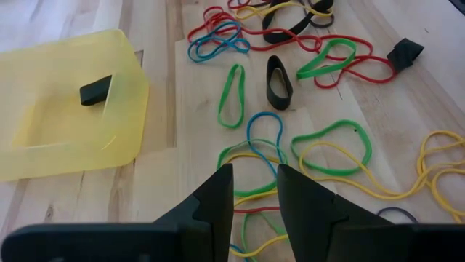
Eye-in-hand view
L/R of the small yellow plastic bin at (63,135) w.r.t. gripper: left
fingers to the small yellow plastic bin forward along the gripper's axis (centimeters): 14.8
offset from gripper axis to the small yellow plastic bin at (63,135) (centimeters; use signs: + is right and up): (-20.3, -3.7)
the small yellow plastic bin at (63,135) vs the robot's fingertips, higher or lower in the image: higher
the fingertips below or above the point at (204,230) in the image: above
